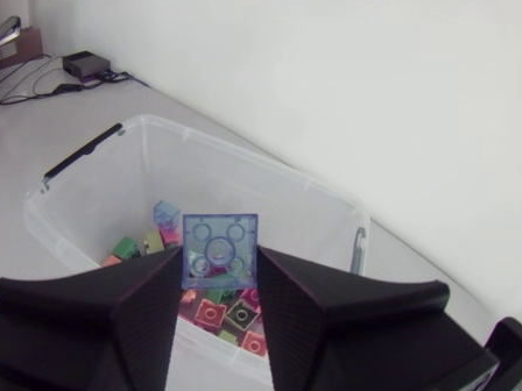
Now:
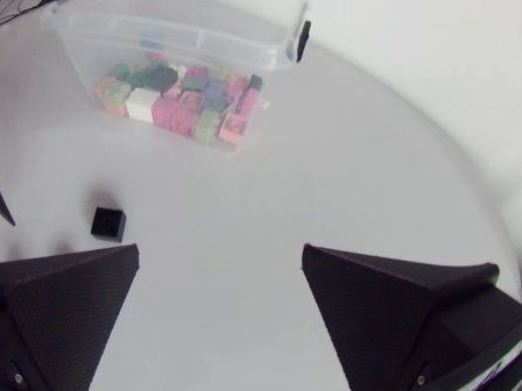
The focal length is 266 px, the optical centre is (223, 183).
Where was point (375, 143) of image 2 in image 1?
hidden
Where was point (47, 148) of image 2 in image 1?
hidden
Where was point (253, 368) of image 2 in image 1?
out of view
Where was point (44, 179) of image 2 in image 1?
hidden
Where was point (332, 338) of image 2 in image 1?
on the gripper
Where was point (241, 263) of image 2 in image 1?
out of view
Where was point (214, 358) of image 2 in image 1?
out of view
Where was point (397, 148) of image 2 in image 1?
hidden
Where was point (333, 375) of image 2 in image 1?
out of view
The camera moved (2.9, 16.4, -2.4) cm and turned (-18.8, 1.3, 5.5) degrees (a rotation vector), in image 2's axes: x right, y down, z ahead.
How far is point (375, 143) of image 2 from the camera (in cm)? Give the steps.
Match in image 1: hidden, so can't triangulate
Estimated depth ≈ 38.2 cm
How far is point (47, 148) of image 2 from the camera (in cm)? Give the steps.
Match in image 1: hidden, so can't triangulate
Estimated depth ≈ 32.2 cm
